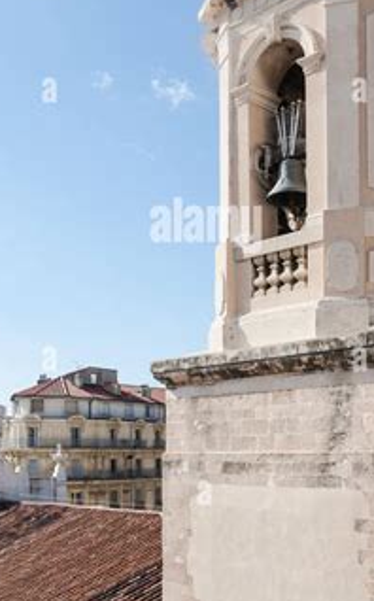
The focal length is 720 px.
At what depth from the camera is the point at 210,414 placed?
9.54 meters

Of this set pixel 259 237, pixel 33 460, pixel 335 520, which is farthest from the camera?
pixel 33 460

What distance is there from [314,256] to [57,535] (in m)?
14.1

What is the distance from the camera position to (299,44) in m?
9.18

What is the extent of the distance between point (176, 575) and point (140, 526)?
8346mm

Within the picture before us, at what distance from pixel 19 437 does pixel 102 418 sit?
5804 mm

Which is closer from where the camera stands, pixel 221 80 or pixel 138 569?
pixel 221 80

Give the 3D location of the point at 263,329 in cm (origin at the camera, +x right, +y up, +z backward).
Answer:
(97, -36, -906)

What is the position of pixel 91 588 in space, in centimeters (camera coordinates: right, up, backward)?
(-200, -608, -1547)

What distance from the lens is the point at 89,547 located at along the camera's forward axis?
1800 cm

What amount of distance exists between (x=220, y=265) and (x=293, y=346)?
1.90 metres

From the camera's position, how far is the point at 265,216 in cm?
971

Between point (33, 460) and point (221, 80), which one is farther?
point (33, 460)

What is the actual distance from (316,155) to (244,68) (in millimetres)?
1893

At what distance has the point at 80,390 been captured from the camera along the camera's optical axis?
51.5 m

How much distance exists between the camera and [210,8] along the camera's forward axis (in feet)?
32.9

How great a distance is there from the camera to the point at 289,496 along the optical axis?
28.1 feet

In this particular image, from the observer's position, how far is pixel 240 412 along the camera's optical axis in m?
9.16

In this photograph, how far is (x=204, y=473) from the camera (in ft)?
31.4

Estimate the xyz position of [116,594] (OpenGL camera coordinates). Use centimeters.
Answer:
(-142, -594, -1482)

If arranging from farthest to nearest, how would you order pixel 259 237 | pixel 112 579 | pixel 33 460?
pixel 33 460
pixel 112 579
pixel 259 237

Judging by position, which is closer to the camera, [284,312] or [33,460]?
[284,312]

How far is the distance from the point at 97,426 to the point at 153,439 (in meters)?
5.07
